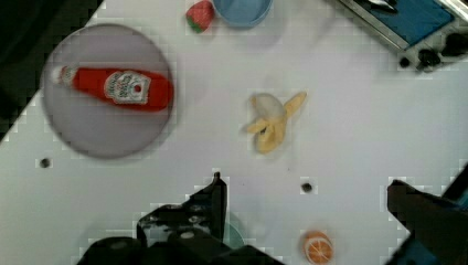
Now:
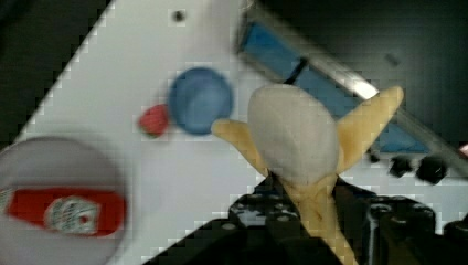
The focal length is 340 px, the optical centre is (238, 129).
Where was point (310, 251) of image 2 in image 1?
on the gripper
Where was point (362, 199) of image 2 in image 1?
on the gripper
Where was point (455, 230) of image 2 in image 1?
on the gripper
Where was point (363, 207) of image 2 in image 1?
on the gripper
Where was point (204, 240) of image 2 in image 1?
on the gripper
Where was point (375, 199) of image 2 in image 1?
on the gripper
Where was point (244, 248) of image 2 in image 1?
on the gripper
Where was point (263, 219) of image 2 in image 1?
on the gripper
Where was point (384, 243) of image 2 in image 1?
on the gripper
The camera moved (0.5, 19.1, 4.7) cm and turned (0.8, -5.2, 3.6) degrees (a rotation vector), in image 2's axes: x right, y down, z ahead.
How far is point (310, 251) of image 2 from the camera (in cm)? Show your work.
Match in image 1: it moves with the camera, so can't triangulate
Estimated depth ≈ 8.6 cm
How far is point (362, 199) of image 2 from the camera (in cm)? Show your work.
Match in image 1: it moves with the camera, so can't triangulate
Estimated depth ≈ 13.7 cm
